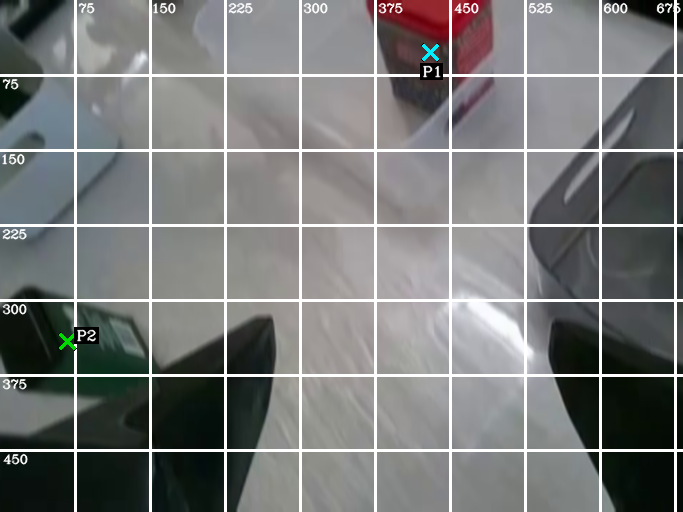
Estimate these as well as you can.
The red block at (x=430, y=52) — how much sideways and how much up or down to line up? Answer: I'd say 2.3cm right and 7.5cm up.
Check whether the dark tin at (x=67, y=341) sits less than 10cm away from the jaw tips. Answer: No.
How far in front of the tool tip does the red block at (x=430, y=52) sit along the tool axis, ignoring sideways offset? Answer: Approx. 19.3cm.
